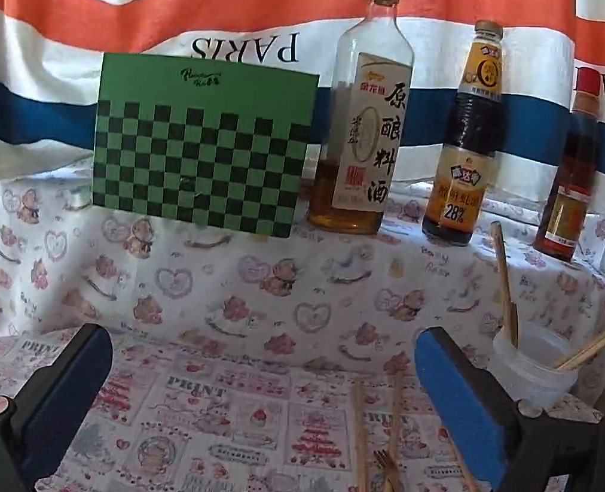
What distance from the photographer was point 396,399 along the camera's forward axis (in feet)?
1.12

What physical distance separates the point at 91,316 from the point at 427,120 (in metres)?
0.41

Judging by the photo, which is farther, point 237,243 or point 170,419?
point 237,243

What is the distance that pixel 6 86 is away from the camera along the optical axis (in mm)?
259

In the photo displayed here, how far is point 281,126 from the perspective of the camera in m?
0.26

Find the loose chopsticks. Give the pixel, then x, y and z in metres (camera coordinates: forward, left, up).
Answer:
(360,470), at (0.249, -0.050, -0.176)

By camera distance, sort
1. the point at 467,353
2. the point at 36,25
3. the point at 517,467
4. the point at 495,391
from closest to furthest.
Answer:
the point at 517,467
the point at 495,391
the point at 36,25
the point at 467,353

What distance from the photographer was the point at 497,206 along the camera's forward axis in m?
0.46

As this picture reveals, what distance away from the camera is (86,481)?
0.583 ft

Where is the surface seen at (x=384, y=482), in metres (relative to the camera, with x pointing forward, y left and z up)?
(0.240, -0.069, -0.185)

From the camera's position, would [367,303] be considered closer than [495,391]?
No

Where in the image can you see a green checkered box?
(201, 145)

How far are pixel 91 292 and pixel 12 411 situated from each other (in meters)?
0.31

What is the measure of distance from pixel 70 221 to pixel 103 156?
0.281 ft

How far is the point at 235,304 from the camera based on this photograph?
331mm

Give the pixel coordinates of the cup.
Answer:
(531, 360)

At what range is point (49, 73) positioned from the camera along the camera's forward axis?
27.3 centimetres

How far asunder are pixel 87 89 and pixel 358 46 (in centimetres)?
27.2

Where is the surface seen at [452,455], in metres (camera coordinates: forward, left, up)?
(0.274, -0.140, -0.189)

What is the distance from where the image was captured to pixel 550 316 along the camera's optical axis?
1.226 ft
